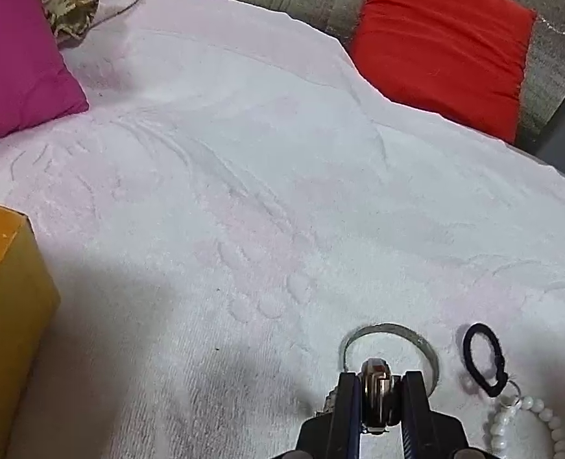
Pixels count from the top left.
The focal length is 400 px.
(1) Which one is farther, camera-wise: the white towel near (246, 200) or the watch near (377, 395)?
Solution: the white towel
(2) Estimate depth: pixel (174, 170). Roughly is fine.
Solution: about 31 centimetres
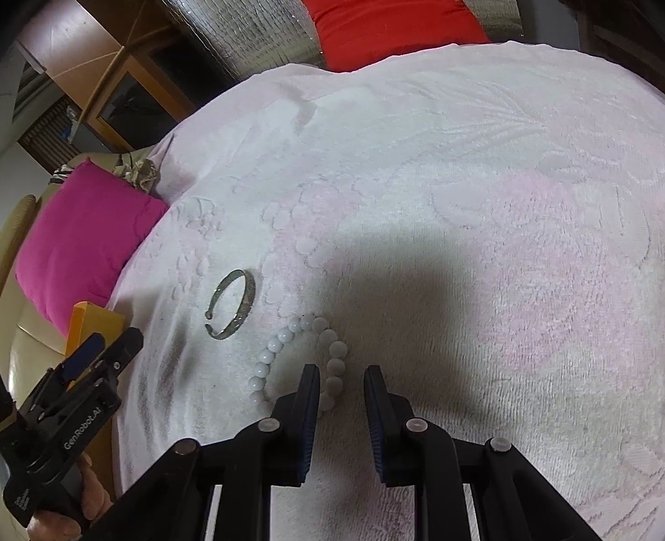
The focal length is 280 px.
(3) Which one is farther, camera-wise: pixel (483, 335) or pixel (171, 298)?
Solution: pixel (171, 298)
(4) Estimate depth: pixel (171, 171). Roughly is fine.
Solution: about 54 centimetres
